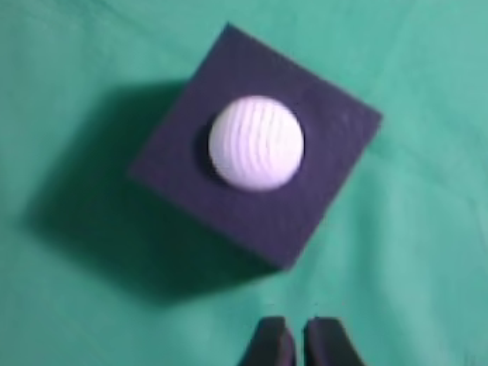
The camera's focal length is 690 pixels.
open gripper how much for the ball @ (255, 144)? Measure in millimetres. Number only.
40

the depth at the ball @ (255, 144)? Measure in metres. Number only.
0.286

